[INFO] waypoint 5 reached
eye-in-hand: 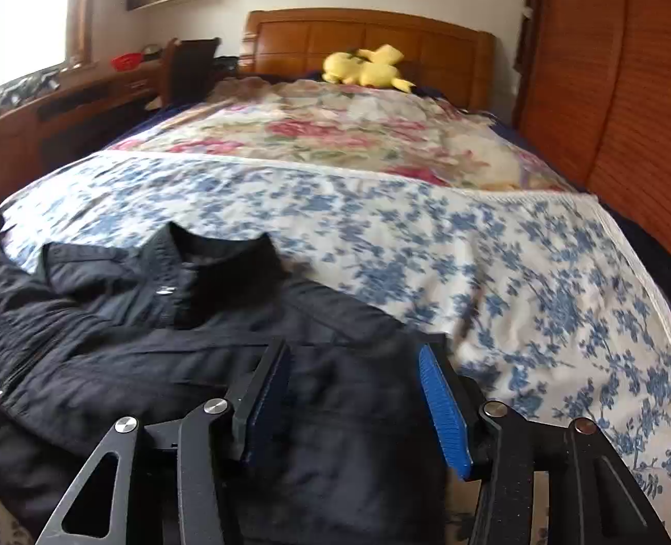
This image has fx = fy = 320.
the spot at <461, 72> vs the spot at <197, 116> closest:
the spot at <197, 116>
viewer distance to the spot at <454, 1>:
46.7 inches
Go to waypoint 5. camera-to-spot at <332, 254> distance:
15.2 inches
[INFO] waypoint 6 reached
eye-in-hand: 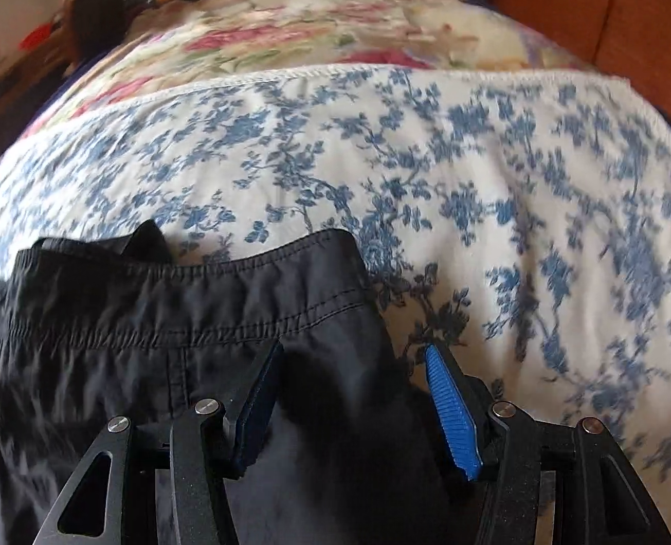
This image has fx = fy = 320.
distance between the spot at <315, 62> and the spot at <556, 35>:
30.2 inches
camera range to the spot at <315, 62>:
14.9 inches
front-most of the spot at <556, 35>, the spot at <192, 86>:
the spot at <192, 86>
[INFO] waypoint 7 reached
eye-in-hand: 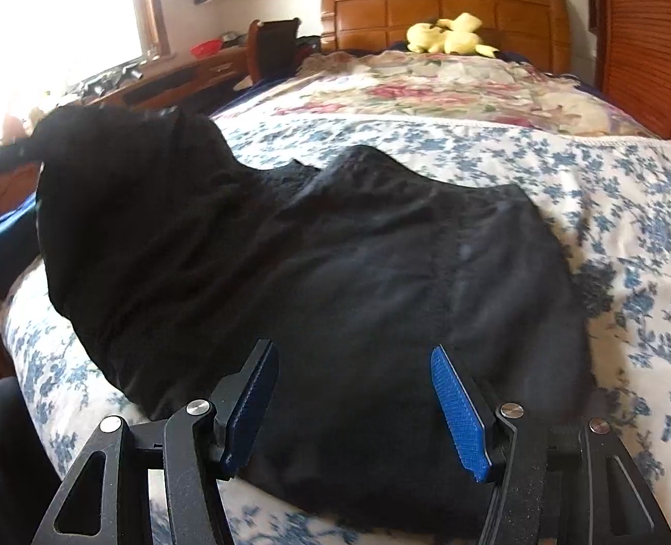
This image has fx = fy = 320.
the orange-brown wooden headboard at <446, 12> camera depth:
47.0 inches
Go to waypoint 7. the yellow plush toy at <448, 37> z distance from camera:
45.9 inches
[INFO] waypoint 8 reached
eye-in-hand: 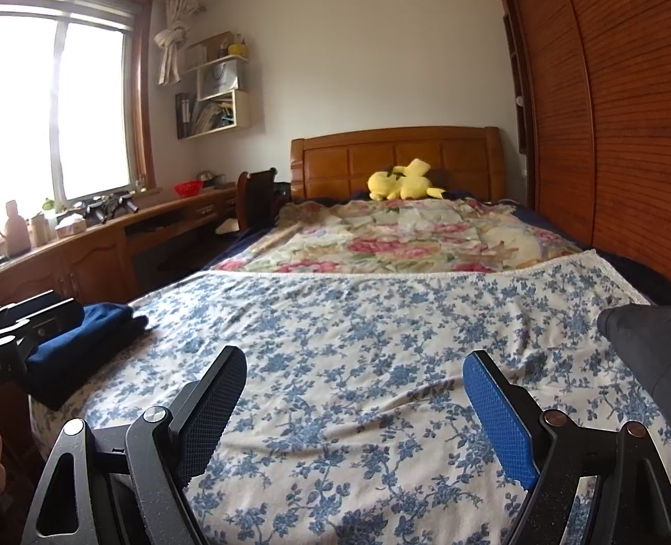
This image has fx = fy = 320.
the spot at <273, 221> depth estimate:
68.7 inches
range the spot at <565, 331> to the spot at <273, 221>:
60.7 inches
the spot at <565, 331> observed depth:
19.3 inches
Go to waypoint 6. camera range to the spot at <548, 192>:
8.0 inches
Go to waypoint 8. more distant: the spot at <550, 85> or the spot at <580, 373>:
the spot at <550, 85>
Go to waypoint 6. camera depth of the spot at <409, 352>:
6.1 inches
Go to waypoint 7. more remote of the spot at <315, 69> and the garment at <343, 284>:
the spot at <315, 69>
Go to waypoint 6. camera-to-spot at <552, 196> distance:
7.9 inches
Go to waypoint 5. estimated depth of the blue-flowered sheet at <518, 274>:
14.1 inches
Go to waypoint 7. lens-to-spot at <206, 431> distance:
2.6 inches
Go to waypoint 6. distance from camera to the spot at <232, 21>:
26.9 inches
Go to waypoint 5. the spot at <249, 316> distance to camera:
11.1 inches
